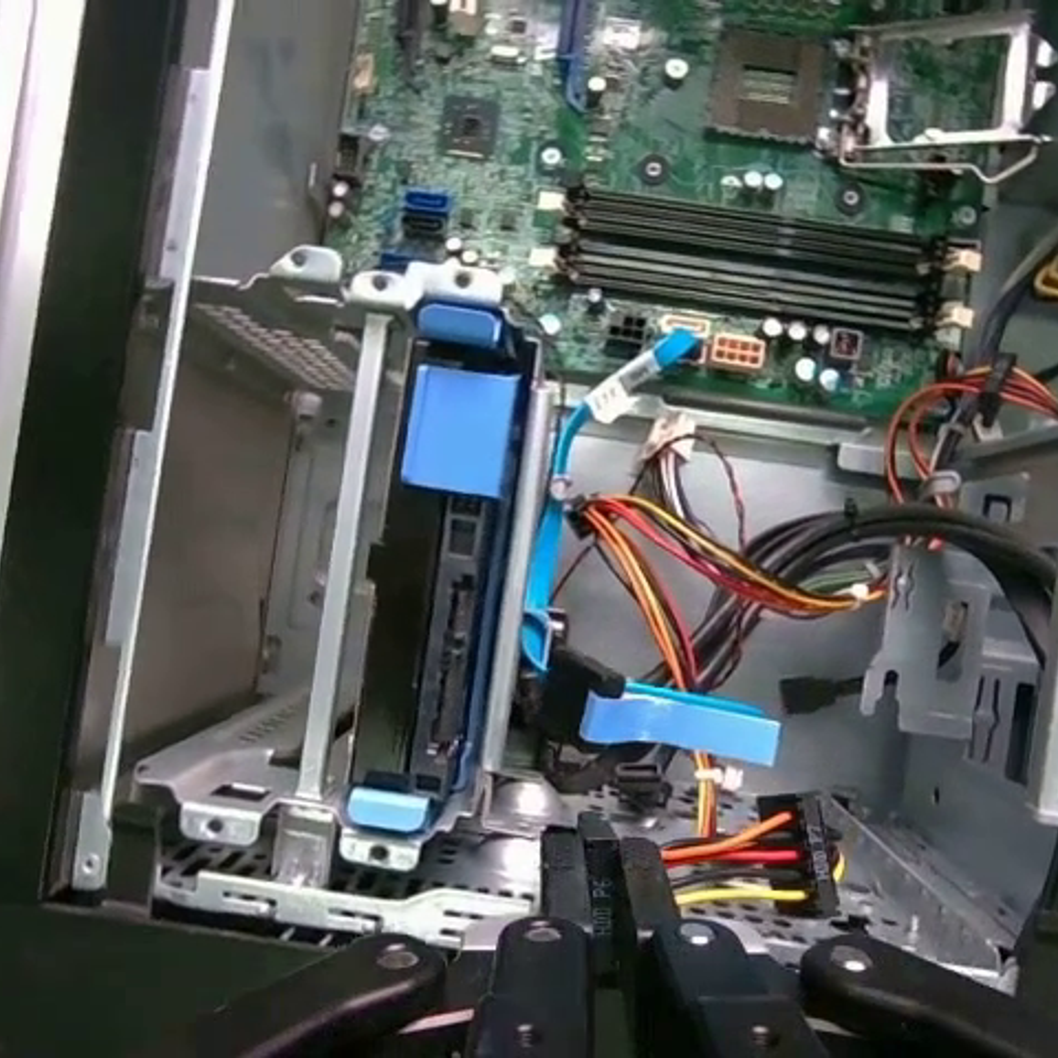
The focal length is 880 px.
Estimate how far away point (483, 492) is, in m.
0.187
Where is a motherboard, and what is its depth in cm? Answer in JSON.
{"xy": [620, 155], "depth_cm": 32.7}
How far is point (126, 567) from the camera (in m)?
0.178
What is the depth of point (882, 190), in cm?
32.5
